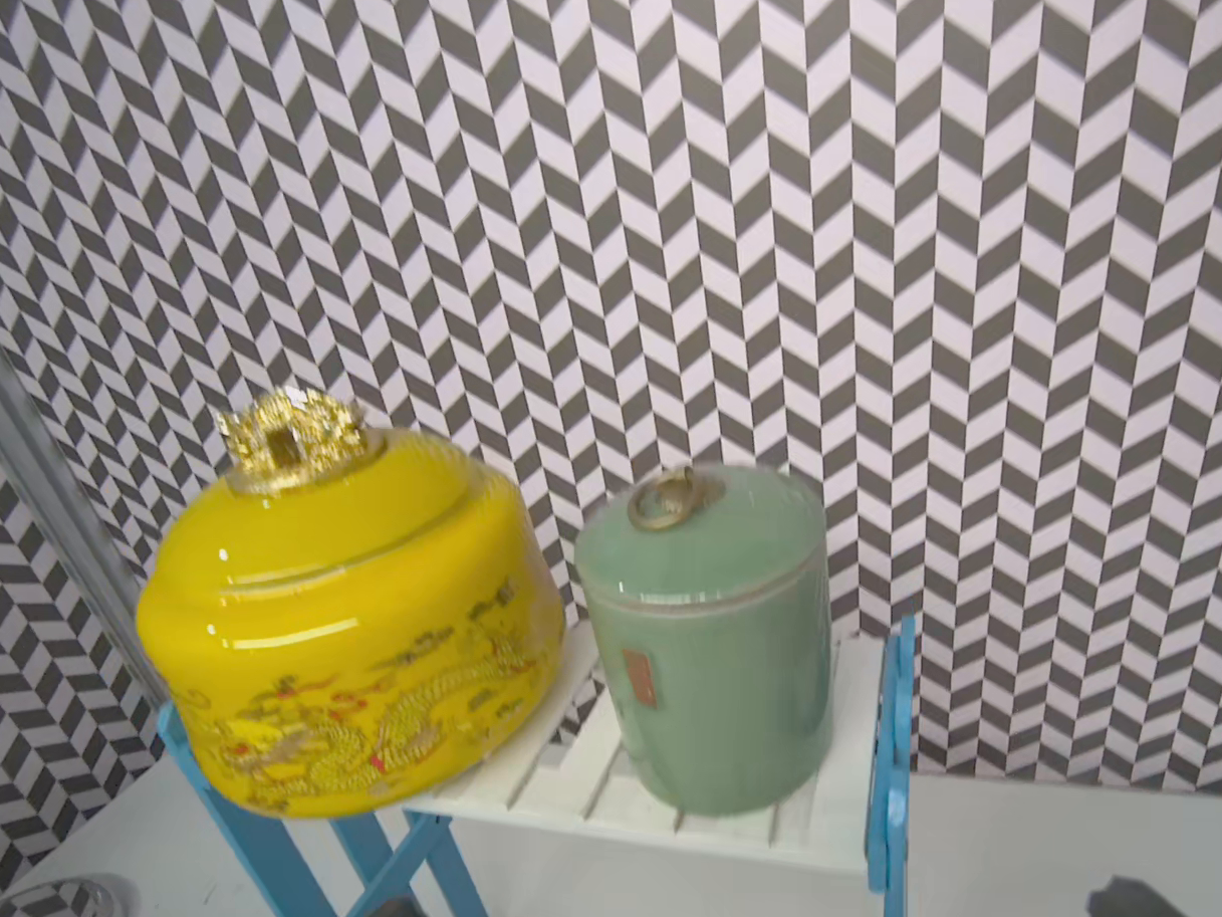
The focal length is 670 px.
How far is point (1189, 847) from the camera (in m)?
0.51
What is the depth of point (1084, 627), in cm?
51.1
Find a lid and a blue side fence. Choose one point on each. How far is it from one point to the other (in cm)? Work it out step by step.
Lid: pixel (712, 530), depth ≈ 19.4 cm
Blue side fence: pixel (277, 878), depth ≈ 33.3 cm
Difference in the image plane ≈ 27.1 cm
Depth difference = 33.3 - 19.4 = 13.9 cm
Straight-line distance = √(difference in the image plane² + depth difference²) = √(27.1² + 13.9²) = 30.5 cm
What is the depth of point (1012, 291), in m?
0.42
